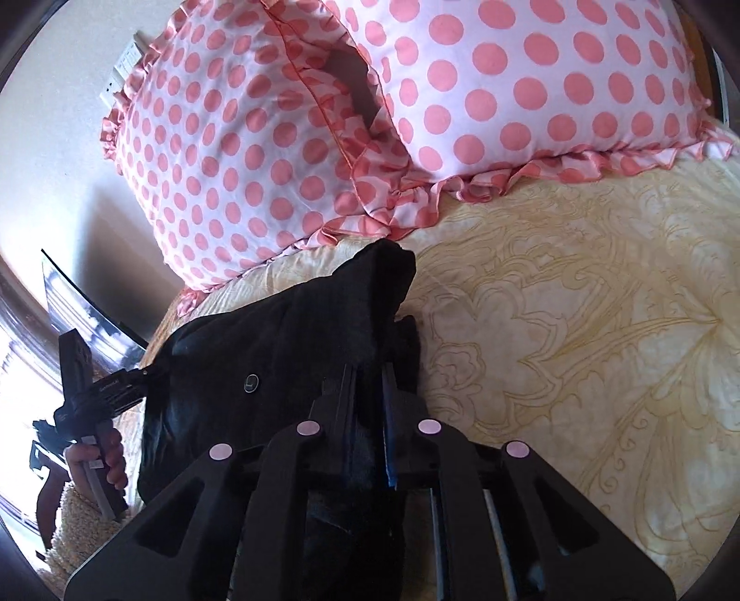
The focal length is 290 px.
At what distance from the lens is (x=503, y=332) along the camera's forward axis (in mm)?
145

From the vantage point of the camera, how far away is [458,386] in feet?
0.463

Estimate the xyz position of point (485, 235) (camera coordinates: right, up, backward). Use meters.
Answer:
(0.087, 0.048, -0.195)

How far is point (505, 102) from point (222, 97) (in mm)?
298

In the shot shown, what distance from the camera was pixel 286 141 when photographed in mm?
266

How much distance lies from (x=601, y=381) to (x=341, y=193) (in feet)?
0.922

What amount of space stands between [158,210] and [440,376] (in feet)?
1.525

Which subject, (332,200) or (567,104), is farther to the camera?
(332,200)

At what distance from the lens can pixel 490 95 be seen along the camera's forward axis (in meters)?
0.168

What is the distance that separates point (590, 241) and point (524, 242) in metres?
0.048

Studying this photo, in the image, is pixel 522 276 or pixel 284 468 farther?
pixel 522 276

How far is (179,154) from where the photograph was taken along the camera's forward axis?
287 millimetres

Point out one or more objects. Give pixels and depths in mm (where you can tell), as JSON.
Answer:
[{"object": "pants", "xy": [296, 352]}, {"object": "polka-dot pillows", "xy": [324, 129], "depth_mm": 265}, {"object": "yellow bedspread", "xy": [578, 323], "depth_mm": 121}]

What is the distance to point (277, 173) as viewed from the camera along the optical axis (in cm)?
28.2

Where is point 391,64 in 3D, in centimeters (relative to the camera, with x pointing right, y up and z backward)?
(2.0, 21.7, -19.5)

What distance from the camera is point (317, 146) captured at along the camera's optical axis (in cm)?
27.0

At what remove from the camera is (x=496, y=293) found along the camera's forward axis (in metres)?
0.163
